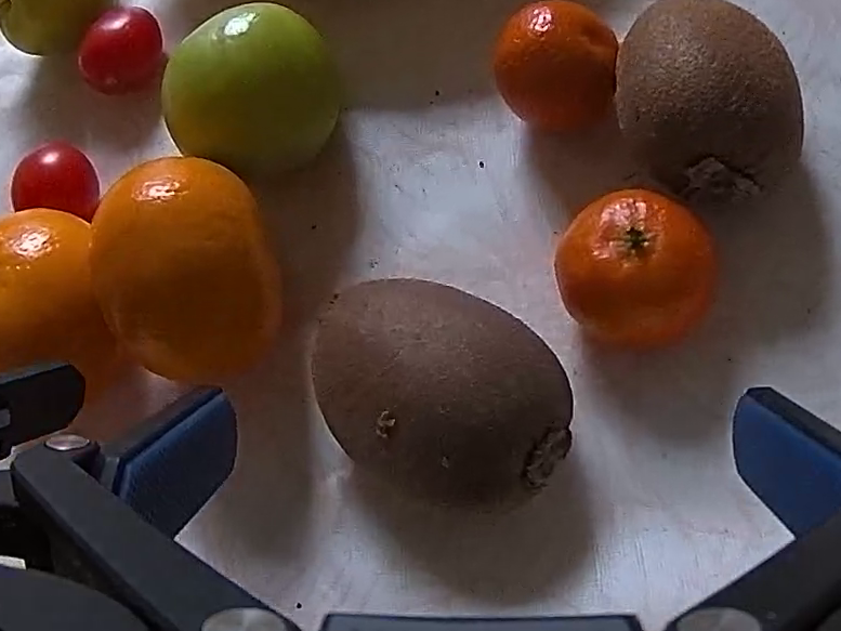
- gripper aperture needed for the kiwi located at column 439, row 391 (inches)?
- 2 inches.
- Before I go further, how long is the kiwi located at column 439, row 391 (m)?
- 0.06 metres.
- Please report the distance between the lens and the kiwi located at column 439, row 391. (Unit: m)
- 0.17 metres.
